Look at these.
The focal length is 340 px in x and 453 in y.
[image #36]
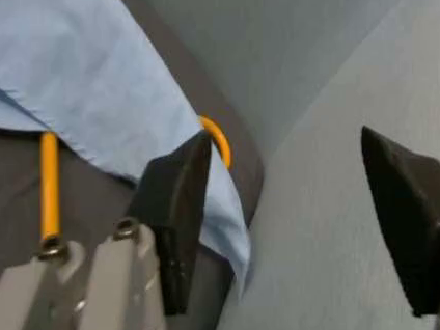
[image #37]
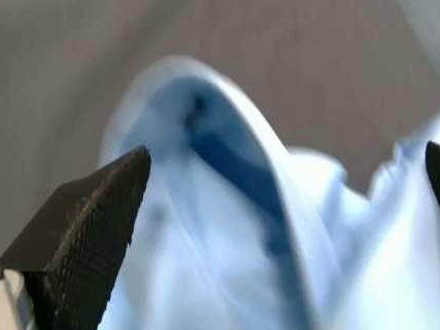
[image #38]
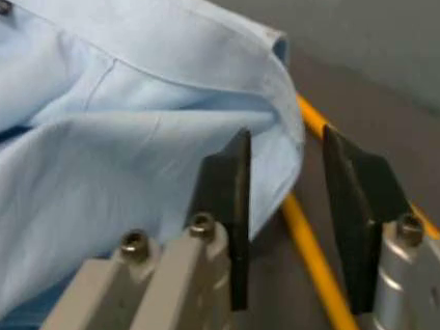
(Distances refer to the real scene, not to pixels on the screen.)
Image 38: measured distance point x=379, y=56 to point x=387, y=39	1.6 cm.
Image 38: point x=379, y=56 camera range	31.8 cm.
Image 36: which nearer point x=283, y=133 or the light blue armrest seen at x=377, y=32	The light blue armrest seen at x=377, y=32.
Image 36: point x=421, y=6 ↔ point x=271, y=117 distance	22.6 cm.
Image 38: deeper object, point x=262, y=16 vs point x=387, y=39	Point x=262, y=16.
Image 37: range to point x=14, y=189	19.9 cm.
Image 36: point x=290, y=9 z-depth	44.6 cm.
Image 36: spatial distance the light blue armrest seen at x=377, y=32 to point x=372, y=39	0.8 cm.
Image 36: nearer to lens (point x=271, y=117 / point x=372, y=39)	Point x=372, y=39.
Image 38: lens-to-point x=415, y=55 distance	30.1 cm.
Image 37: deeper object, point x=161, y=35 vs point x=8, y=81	Point x=161, y=35.
